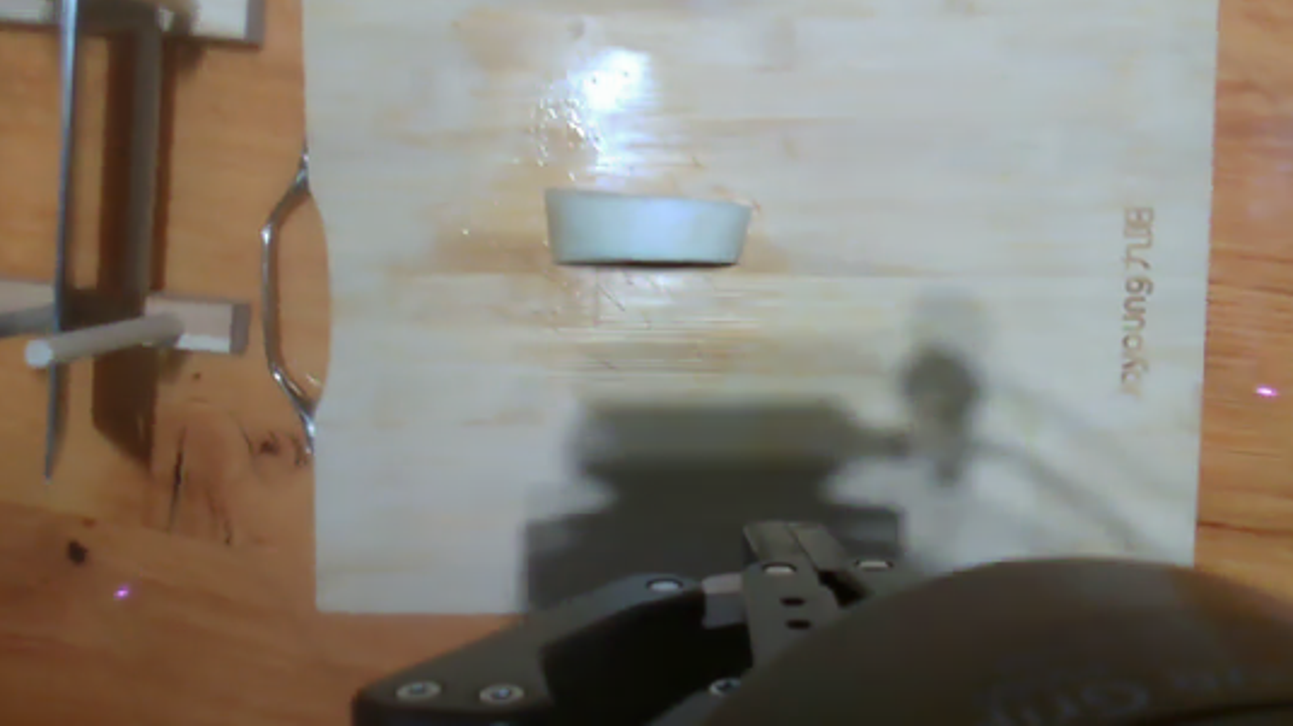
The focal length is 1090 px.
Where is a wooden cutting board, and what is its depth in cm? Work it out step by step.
Location: (915, 384)
Endpoints: (331, 290), (1204, 290)
Apparent size = 1204 − 331 = 873 px
Physical size ≈ 32.5 cm
Depth = focal length × physical size ÷ apparent size = 1090 × 32.5 ÷ 873 = 40.6 cm
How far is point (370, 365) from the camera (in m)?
0.417
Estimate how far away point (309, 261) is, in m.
0.428
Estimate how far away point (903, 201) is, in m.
0.408
